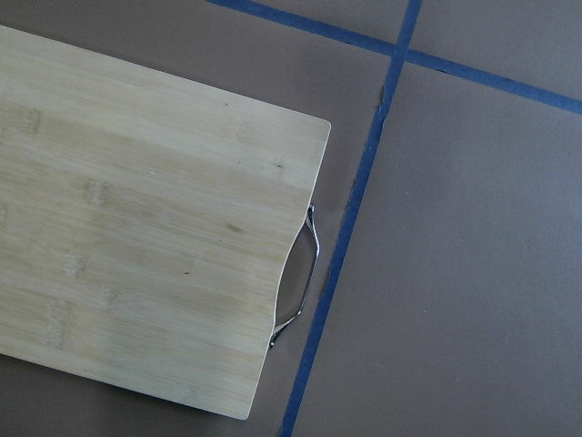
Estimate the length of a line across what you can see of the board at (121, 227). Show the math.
Physical size ≈ 24.2 cm
Edges: (80, 375), (166, 73)
Apparent size = √((166 - 80)² + (375 - 73)²) = 314 px
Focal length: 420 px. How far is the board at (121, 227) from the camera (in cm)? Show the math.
Distance = focal length × physical size / apparent size = 420 × 24.2 / 314 = 32.4 cm
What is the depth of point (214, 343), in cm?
32.4
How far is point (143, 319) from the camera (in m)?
0.322
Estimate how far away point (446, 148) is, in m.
0.337
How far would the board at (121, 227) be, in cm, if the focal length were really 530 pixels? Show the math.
Distance = focal length × physical size / apparent size = 530 × 24.2 / 314 = 40.8 cm
